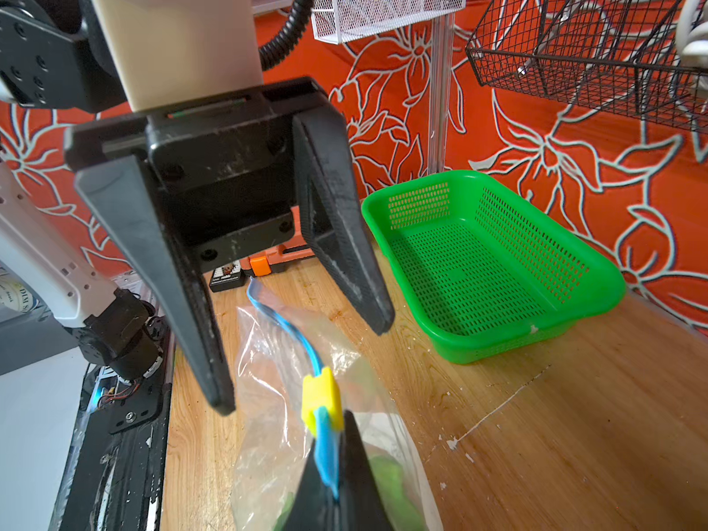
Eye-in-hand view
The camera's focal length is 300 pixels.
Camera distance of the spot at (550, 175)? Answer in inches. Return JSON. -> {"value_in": 23.1}
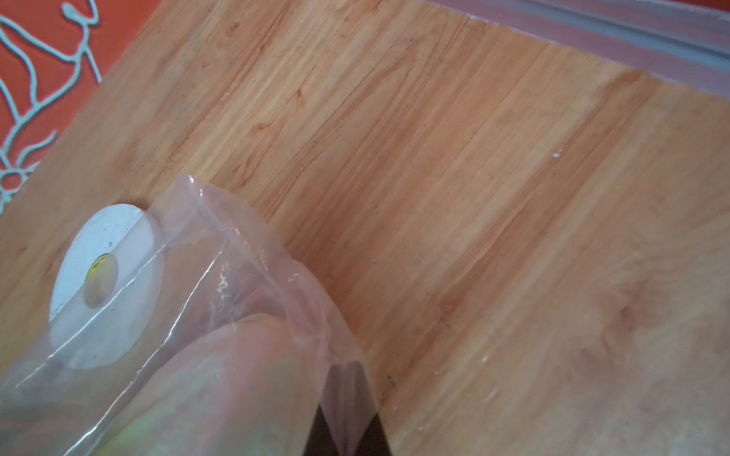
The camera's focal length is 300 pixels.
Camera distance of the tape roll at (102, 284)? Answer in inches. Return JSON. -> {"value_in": 9.0}
